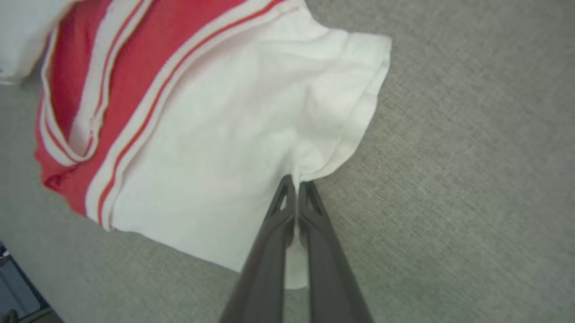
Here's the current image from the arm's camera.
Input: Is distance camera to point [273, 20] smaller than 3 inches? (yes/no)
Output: No
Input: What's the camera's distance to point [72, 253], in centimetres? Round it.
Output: The camera is 13 centimetres from point [72, 253].
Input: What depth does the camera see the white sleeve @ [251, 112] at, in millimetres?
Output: It's about 105 millimetres away.
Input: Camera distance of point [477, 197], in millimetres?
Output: 97 millimetres from the camera.
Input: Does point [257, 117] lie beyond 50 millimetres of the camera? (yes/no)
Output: Yes
